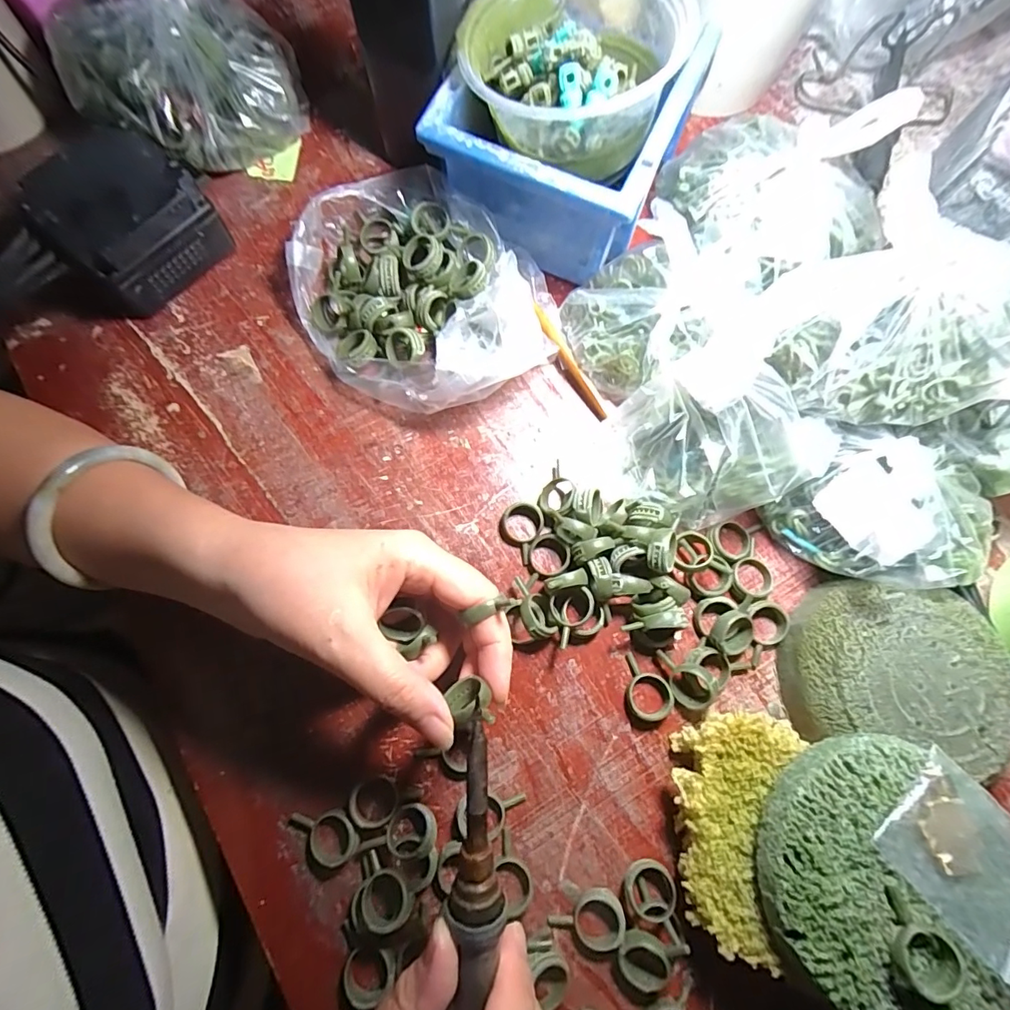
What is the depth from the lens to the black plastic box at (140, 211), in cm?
29.8
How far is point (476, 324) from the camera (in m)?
0.27
